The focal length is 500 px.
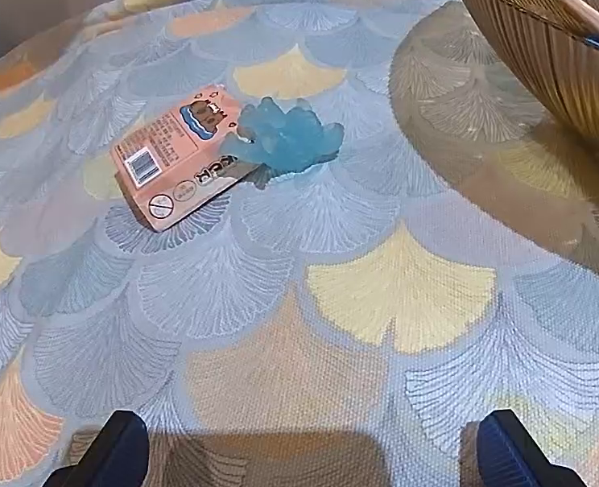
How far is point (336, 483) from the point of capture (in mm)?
111

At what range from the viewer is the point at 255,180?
19.5cm

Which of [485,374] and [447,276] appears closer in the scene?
[485,374]

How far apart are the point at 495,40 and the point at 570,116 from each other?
3.8cm

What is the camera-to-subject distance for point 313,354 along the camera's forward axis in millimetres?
137

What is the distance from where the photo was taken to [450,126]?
198 millimetres

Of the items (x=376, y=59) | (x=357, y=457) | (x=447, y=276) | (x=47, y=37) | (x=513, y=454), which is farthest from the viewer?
(x=47, y=37)

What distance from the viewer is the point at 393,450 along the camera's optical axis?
11.4cm

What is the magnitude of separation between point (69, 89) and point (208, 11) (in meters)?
0.104

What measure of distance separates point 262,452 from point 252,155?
110mm

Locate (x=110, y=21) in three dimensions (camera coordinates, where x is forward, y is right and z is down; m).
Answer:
(0.332, -0.143, -0.171)

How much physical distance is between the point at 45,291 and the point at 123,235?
0.128ft

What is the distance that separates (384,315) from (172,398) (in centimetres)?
6.6

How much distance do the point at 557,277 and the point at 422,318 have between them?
0.045m

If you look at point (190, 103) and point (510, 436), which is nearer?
point (510, 436)

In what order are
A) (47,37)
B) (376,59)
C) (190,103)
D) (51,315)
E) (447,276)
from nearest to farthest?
(447,276) < (51,315) < (190,103) < (376,59) < (47,37)

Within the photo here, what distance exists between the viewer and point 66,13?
43.6 cm

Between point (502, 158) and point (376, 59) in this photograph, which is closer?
point (502, 158)

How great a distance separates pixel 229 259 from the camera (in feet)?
0.555

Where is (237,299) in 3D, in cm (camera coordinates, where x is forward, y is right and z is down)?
(15.7, -2.0, 1.8)

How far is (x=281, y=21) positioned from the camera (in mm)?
276

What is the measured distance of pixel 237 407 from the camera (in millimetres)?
130

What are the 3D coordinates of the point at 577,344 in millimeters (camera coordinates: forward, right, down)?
(121, 77, 27)
